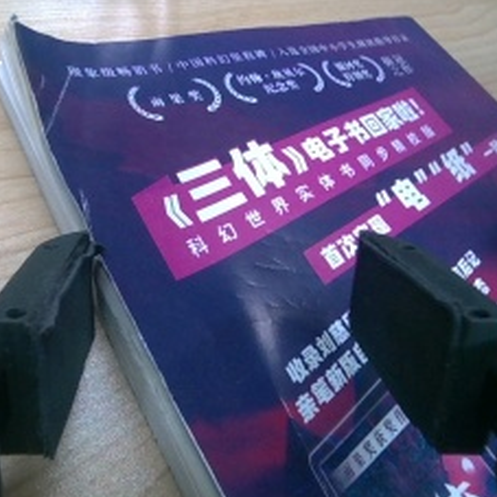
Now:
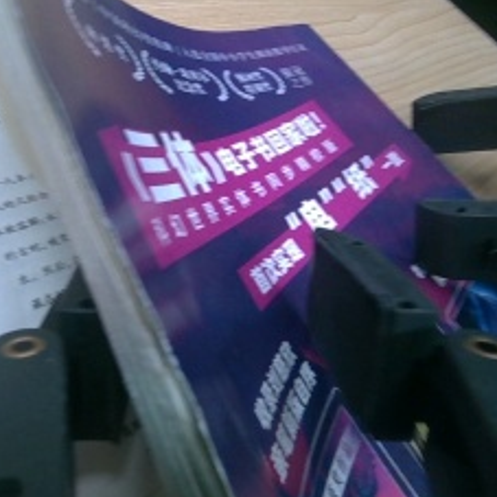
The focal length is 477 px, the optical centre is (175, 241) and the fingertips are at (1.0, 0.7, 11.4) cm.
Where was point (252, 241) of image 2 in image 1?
[329, 222]
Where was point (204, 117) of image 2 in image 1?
[293, 112]
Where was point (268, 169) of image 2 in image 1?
[361, 151]
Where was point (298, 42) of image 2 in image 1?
[401, 33]
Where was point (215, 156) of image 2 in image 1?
[300, 148]
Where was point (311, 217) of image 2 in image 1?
[404, 195]
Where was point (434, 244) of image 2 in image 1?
out of view
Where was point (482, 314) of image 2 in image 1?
out of view
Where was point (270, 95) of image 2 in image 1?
[369, 82]
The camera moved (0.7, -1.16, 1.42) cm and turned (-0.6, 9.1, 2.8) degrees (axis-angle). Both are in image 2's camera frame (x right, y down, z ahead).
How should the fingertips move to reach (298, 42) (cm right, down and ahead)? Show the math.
Same point in image 1: (401, 33)
Lens distortion: small, but there's too little parallax to triangulate reliably
Depth ≈ 19.6 cm
Right of the camera = (x - centre x) * depth / focal length = (298 - 175) * 19.6 / 477 = 5.1 cm
Down from the camera = (y - centre y) * depth / focal length = (42 - 241) * 19.6 / 477 = -8.2 cm
From the fingertips = (right, down, depth) - fingertips = (5.1, -8.2, 19.6) - (1.0, 0.7, 11.4) = (4.1, -8.9, 8.2) cm
If I closed now, would that point be between the fingertips? no
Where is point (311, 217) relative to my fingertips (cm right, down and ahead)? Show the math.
Same point in image 1: (404, 195)
Lens distortion: small
With the camera's turn undone = (404, 195) rotated by (0.6, -9.1, -2.8) degrees = (314, 184)
Parallax in y = 184 - 217 = -33 px
Pixels from centre = 184 - 241 = -57 px
Depth = (focal length * move down - pixels from centre * move ahead) / parallax = (477 * (-1.16) - (-57) * 1.42) / (-33) = (-553.32 - (-80.94)) / (-33) = -472.38 / (-33) = 14.3 cm
Right of the camera = (x - centre x) * depth / focal length = (311 - 175) * 14.3 / 477 = 4.1 cm
Down from the camera = (y - centre y) * depth / focal length = (217 - 241) * 14.3 / 477 = -0.7 cm
From the fingertips = (right, down, depth) - fingertips = (4.1, -0.7, 14.3) - (1.0, 0.7, 11.4) = (3.1, -1.4, 2.9) cm
If I closed now, would that point be between the fingertips? no
